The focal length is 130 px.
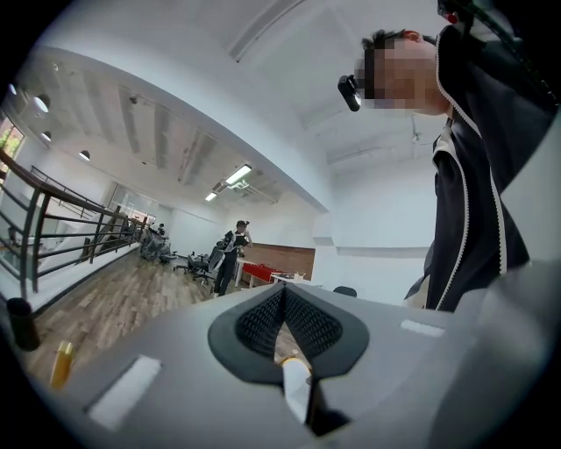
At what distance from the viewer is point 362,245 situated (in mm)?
1987

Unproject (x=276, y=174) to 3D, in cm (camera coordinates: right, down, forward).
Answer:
(-6.2, -59.3, 170.4)

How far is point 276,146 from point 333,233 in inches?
67.95

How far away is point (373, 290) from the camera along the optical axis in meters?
1.704

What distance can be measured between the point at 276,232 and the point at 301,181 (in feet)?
6.808

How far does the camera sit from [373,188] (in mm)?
2121

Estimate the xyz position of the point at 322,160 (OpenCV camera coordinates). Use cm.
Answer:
(80.4, -115.1, 240.8)

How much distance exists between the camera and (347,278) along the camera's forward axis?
204.3cm

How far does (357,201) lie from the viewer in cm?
228.3

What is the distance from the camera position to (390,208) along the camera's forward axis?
1830mm

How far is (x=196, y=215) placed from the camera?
4896mm

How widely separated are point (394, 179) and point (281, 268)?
3111 mm

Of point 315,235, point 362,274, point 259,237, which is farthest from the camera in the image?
point 259,237

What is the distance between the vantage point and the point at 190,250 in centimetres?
460.7

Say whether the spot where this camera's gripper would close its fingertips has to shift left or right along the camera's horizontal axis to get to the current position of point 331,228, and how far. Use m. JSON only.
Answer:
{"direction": "right", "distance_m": 0.911}

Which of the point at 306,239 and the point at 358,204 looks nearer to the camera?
the point at 358,204

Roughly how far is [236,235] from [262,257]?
149.8cm

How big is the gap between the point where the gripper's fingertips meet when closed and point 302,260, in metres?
2.945

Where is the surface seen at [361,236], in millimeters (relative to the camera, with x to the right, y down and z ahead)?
(1375, 291, 2046)

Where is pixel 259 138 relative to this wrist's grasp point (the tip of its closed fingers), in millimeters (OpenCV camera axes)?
(-254, -993, 1263)

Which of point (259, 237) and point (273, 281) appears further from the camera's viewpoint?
point (259, 237)

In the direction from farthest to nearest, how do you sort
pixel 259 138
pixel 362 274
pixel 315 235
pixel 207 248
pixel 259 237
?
pixel 207 248
pixel 259 237
pixel 315 235
pixel 362 274
pixel 259 138

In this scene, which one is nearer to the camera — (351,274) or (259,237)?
(351,274)

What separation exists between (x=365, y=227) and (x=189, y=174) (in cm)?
575.7

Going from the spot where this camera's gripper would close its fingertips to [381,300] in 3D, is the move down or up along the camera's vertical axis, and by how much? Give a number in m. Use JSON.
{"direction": "down", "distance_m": 1.217}

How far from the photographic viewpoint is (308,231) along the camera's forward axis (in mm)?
2960

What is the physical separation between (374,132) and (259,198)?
3921mm
